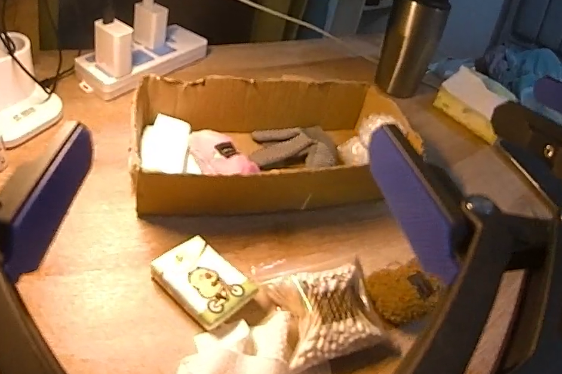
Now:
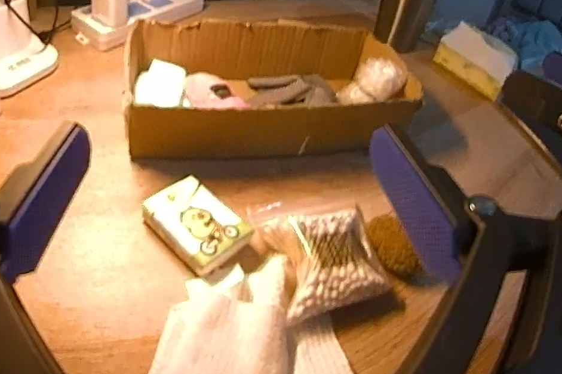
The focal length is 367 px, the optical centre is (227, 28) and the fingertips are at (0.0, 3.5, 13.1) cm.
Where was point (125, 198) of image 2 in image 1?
[133, 254]
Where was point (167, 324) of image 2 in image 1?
out of view
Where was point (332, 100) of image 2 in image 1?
[334, 156]
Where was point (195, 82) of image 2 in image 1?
[200, 139]
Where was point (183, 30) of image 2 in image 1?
[187, 87]
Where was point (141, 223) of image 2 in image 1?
[150, 280]
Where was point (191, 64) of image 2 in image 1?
[196, 120]
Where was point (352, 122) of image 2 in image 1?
[354, 180]
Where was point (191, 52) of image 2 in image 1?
[196, 108]
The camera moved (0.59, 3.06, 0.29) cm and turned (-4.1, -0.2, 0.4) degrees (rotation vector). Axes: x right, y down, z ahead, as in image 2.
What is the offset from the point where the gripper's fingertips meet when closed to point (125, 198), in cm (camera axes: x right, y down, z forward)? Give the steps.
Match in image 1: (133, 254)
Lens distortion: too large to triangulate
Depth by eye: about 24.5 cm
Right of the camera: about -7.6 cm
Down from the camera: about 12.7 cm
Offset = (right, down, depth) - fingertips = (-7.6, 12.7, 24.5) - (0.0, 3.5, 13.1) = (-7.6, 9.2, 11.4) cm
Is that point where the fingertips would close? no
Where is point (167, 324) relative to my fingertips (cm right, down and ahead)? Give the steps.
Match in image 1: out of view, so can't triangulate
Depth by eye: about 15.1 cm
Right of the camera: about -3.3 cm
Down from the camera: about 16.3 cm
Offset = (right, down, depth) - fingertips = (-3.3, 16.3, 15.1) - (0.0, 3.5, 13.1) = (-3.3, 12.8, 2.0) cm
Is that point where the fingertips would close? no
